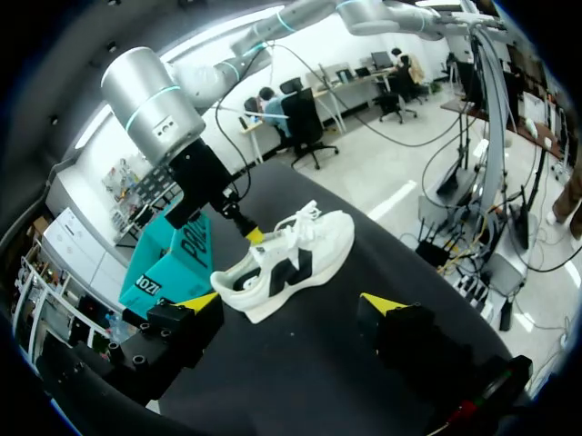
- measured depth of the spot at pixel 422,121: 2.13 metres.
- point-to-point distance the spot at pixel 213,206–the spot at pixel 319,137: 2.20 metres.
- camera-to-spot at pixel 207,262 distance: 0.50 metres.
